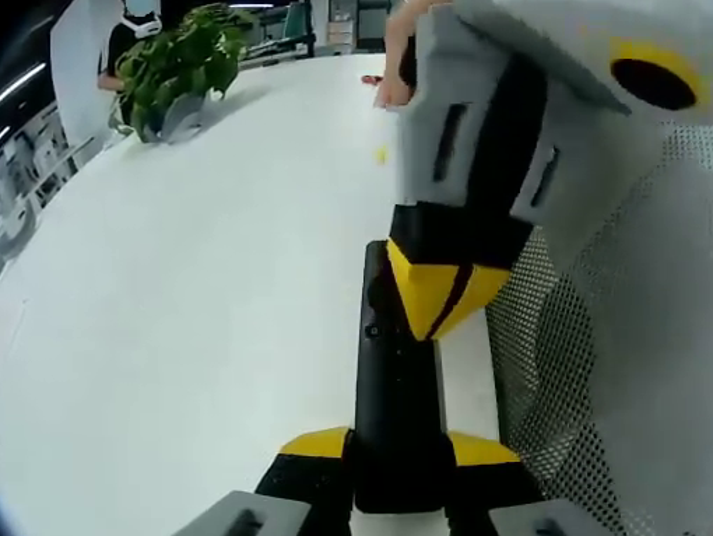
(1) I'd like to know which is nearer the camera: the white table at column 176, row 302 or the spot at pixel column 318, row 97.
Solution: The white table at column 176, row 302 is in front.
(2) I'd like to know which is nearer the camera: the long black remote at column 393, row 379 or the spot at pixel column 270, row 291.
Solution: The long black remote at column 393, row 379 is in front.
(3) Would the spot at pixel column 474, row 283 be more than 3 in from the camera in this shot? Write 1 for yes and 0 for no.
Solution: 1
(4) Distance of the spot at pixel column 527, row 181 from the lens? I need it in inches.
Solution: Depth: 3.6 in.
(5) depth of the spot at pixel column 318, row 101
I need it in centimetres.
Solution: It's 49.2 cm away.
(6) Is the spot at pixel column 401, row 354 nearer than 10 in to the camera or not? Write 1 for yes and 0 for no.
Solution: 1
